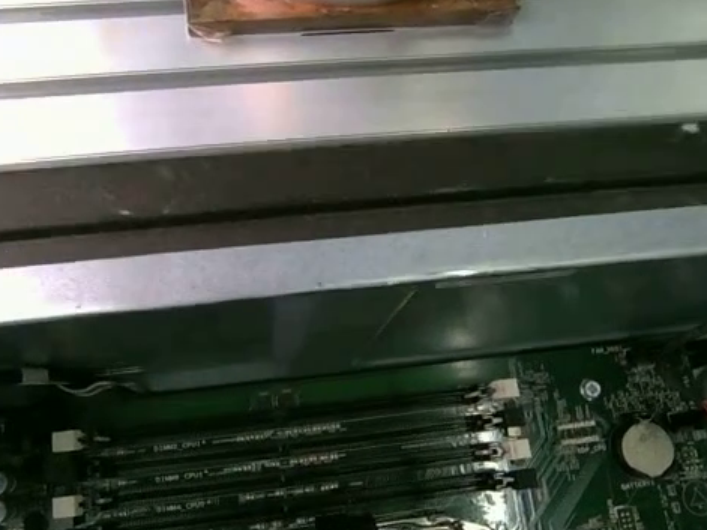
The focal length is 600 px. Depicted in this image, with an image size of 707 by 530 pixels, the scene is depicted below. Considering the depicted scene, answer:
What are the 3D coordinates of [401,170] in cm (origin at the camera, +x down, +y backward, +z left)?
(-1.2, -7.6, -0.6)

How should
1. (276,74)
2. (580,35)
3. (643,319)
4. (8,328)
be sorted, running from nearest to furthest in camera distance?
1. (8,328)
2. (643,319)
3. (276,74)
4. (580,35)

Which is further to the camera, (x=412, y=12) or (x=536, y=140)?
(x=412, y=12)

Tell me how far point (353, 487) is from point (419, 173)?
0.16m

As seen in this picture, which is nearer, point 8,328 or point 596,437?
point 8,328

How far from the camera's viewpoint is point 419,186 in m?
0.07

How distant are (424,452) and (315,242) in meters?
0.16

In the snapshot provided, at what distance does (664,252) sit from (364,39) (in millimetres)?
236

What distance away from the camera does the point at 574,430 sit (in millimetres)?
223

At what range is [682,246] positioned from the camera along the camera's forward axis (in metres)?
0.08

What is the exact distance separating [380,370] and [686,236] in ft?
0.47

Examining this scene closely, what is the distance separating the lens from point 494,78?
0.29m

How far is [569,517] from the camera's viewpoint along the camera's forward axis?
21.3 cm

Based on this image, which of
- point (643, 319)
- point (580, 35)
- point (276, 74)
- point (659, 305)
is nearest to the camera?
point (659, 305)

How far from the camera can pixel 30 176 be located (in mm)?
69

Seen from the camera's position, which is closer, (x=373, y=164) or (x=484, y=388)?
(x=373, y=164)

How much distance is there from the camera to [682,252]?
0.08 meters

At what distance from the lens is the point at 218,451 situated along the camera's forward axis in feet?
0.66

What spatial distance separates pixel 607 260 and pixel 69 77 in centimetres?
25.6

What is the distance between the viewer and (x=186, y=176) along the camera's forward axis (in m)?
0.07

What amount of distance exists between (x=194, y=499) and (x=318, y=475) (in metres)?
0.04

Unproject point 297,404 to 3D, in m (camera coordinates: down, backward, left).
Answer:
(0.050, -0.210, 0.020)

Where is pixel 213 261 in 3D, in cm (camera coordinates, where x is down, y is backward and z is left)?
(0.0, -7.0, 1.7)
